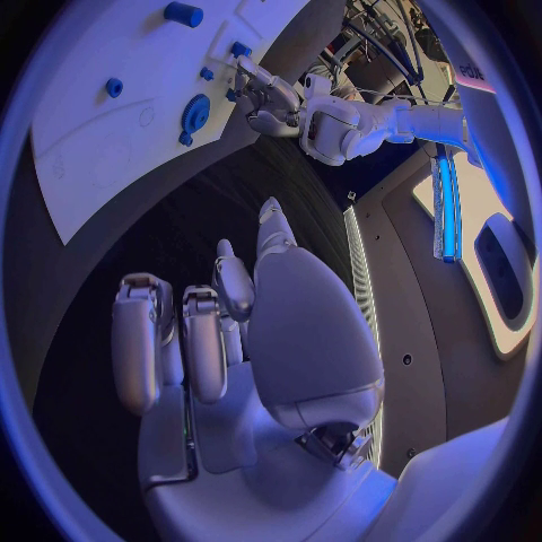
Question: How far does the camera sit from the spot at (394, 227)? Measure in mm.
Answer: 1529 mm

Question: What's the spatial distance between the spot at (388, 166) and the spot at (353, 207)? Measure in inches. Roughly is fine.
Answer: 36 in

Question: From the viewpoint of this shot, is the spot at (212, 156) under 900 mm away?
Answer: Yes

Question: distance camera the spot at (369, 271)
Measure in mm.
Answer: 1620 mm

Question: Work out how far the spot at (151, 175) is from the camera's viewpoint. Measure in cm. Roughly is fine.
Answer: 22 cm

